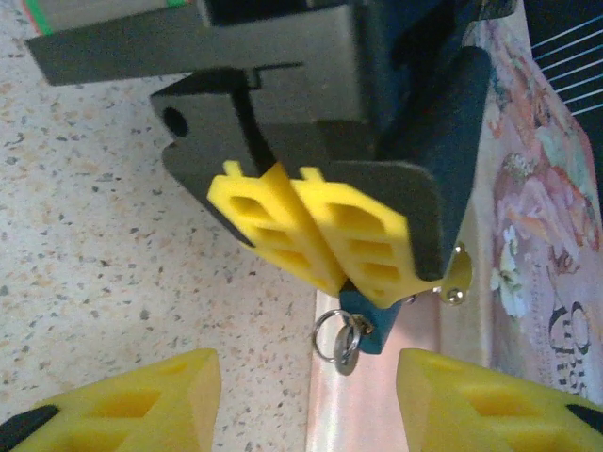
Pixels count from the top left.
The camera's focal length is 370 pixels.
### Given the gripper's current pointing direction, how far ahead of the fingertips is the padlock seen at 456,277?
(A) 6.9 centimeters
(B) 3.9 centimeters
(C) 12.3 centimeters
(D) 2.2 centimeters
(B) 3.9 centimeters

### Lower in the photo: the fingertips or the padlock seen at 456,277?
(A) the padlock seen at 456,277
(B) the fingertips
(B) the fingertips

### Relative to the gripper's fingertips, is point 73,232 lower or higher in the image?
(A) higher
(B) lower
(A) higher

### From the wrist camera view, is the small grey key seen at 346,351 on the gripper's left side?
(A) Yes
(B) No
(B) No

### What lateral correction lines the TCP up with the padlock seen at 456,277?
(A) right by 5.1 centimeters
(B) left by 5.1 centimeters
(A) right by 5.1 centimeters

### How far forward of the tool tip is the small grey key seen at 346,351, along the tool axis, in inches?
0.5 inches

